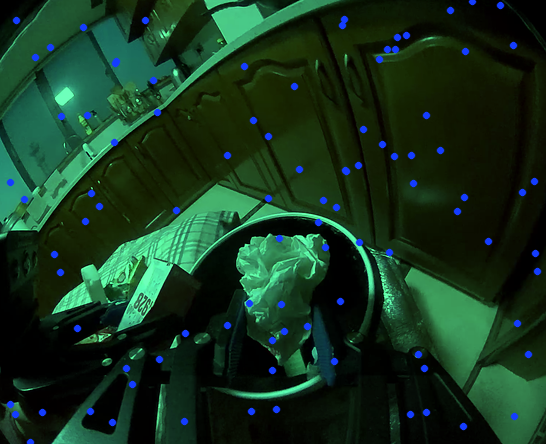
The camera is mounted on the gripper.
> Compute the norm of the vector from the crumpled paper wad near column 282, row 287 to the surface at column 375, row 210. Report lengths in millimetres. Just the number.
532
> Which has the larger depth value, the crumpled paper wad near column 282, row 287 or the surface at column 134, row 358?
crumpled paper wad near column 282, row 287
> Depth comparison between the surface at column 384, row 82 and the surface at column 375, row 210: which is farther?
surface at column 375, row 210
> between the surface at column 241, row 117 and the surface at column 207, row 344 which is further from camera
surface at column 241, row 117
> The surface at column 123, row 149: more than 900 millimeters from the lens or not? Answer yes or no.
yes
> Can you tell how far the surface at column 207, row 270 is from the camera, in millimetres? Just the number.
234
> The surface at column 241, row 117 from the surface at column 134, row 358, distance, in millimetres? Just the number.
764
